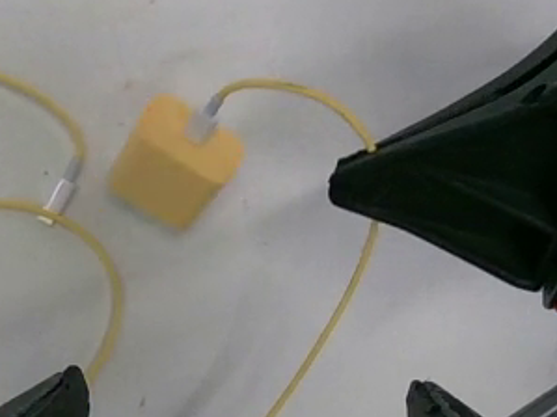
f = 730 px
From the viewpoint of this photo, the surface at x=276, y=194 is 37.4 cm away.
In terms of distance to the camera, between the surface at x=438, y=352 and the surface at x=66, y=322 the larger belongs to the surface at x=438, y=352.
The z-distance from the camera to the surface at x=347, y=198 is 26.4 cm.
